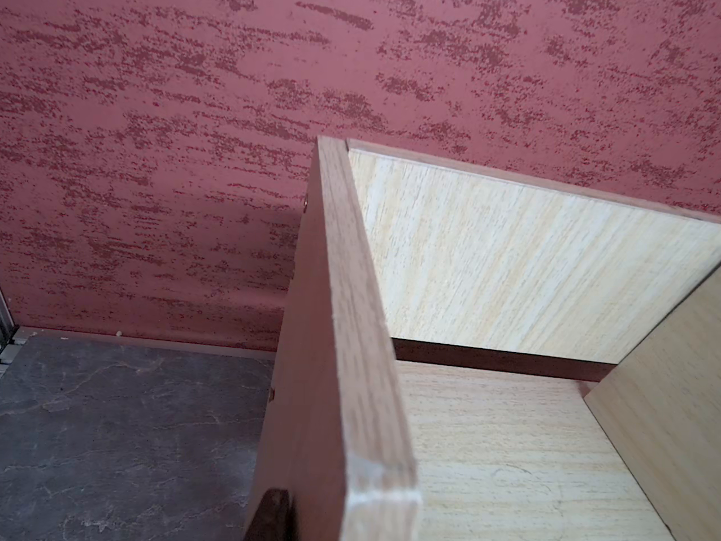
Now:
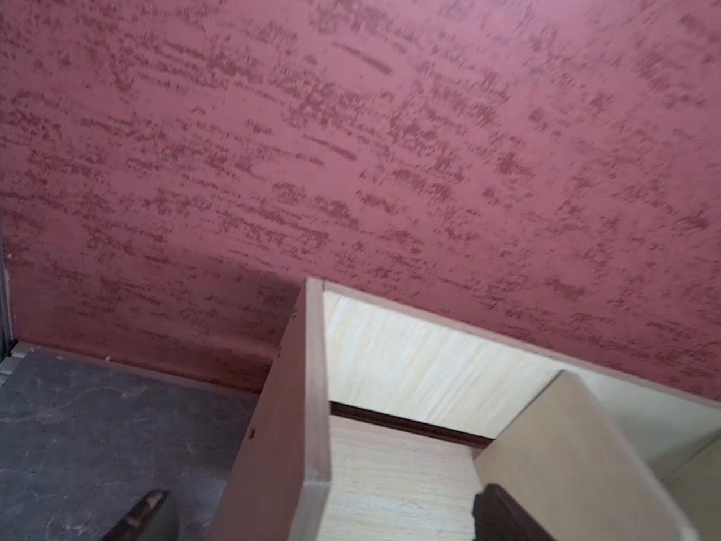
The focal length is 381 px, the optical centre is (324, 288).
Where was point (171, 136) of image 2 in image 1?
[129, 37]
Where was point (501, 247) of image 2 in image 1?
[572, 126]
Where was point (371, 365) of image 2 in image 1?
[434, 272]
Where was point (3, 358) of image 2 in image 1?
[5, 347]
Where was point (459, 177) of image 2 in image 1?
[513, 29]
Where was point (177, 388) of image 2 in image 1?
[197, 356]
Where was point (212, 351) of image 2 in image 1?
[230, 311]
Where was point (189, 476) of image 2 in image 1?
[220, 451]
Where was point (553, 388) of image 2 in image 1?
out of view
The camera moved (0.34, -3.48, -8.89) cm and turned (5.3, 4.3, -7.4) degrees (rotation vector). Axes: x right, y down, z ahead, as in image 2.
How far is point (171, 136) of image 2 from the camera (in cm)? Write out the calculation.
Same point in image 1: (129, 37)
Lens distortion: small, but non-square pixels can throw off triangulation
Depth ≈ 41.5 cm
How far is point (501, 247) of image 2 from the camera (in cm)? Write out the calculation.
Same point in image 1: (572, 126)
Lens distortion: small, but non-square pixels can throw off triangulation
Depth ≈ 50.6 cm
